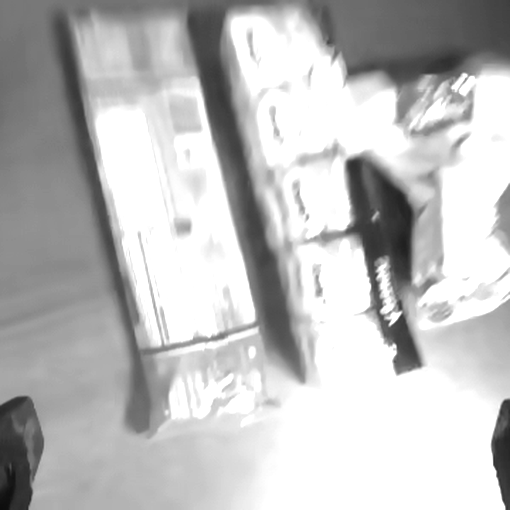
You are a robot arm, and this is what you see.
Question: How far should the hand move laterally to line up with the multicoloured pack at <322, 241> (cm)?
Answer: 3.4 right

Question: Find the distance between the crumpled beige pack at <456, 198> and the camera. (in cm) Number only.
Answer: 34.2

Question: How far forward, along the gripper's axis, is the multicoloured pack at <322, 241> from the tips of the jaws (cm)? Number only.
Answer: 20.3

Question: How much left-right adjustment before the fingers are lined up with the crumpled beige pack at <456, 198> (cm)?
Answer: 13.9 right

